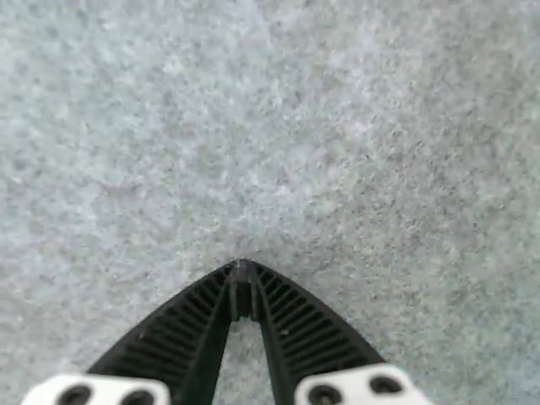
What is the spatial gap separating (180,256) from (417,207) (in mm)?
73

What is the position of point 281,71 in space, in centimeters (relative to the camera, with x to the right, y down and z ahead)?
(0.5, -3.5, 10.5)

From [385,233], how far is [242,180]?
4.7cm

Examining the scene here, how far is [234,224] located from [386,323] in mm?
60

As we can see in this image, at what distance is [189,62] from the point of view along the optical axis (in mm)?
103

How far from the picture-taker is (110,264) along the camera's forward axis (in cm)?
11.3

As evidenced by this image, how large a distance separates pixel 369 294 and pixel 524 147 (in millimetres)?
65

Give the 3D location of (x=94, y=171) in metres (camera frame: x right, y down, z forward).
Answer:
(-0.046, -0.008, 0.107)

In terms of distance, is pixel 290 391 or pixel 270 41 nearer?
pixel 290 391

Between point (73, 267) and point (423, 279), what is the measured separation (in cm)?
10.7

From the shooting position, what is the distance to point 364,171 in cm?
11.3

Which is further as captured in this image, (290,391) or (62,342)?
(62,342)

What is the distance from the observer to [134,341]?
87 mm

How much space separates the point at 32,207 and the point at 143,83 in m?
0.047

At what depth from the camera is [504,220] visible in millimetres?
121

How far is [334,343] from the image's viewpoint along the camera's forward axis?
8.7 centimetres

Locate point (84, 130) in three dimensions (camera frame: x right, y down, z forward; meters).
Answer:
(-0.048, -0.019, 0.104)

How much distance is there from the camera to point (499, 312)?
0.422 feet

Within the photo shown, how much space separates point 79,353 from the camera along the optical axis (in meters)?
0.119

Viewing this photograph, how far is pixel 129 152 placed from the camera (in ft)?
0.349
